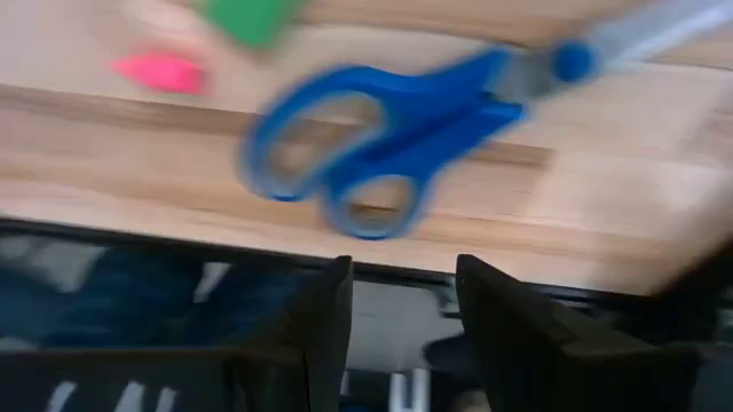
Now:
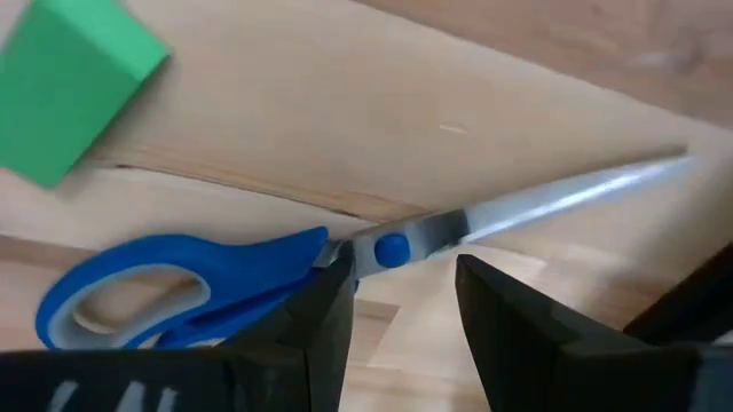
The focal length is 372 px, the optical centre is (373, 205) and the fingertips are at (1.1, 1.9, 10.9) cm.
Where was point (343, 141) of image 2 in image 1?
out of view
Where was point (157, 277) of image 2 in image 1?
[342, 112]
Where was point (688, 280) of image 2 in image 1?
out of view
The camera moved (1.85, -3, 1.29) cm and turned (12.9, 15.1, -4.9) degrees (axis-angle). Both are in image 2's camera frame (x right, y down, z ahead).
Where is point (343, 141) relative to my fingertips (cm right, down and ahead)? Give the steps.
In image 1: out of view, so can't triangulate
Depth by eye: about 9.0 cm
Right of the camera = (x - centre x) * depth / focal length = (343 - 373) * 9.0 / 372 = -0.7 cm
Down from the camera = (y - centre y) * depth / focal length = (141 - 205) * 9.0 / 372 = -1.5 cm
Offset = (right, down, depth) - fingertips = (-0.7, -1.5, 9.0) - (1.1, 1.9, 10.9) = (-1.8, -3.4, -1.9) cm
Between the fingers? no
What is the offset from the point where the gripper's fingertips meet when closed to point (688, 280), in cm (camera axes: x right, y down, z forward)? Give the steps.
In image 1: out of view, so can't triangulate
Depth by eye: about 12.3 cm
Right of the camera: about 10.6 cm
Down from the camera: about 2.5 cm
Offset = (right, down, depth) - fingertips = (10.6, 2.5, 12.3) - (1.1, 1.9, 10.9) = (9.5, 0.6, 1.4) cm
Between the fingers? no
